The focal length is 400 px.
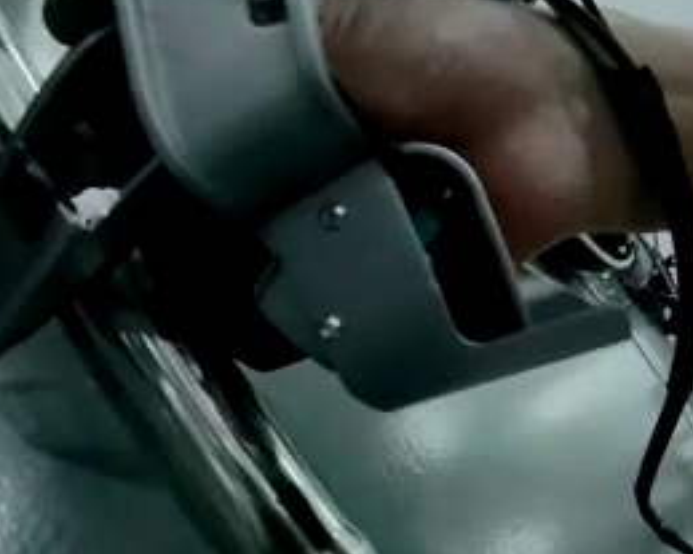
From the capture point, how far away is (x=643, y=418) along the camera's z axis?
57.2 centimetres

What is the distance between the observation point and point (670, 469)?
511 mm

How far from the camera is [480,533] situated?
220 millimetres

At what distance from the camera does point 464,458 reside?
26.0 cm
